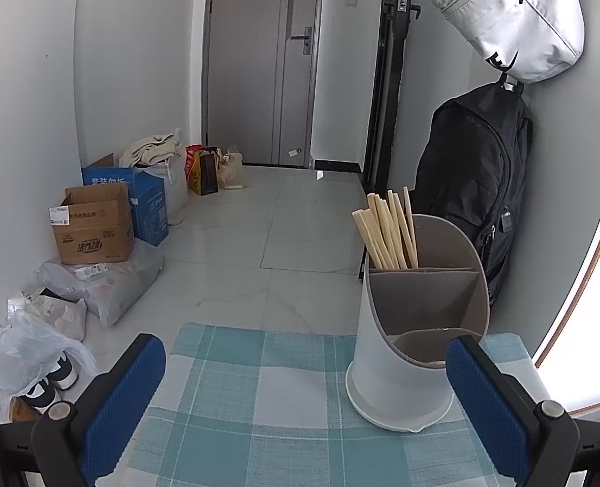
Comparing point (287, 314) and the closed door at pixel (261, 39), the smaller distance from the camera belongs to point (287, 314).
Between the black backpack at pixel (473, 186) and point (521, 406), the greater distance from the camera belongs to the black backpack at pixel (473, 186).
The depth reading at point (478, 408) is 7.8 centimeters.
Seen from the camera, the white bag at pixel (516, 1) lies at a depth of 27.9 centimeters.
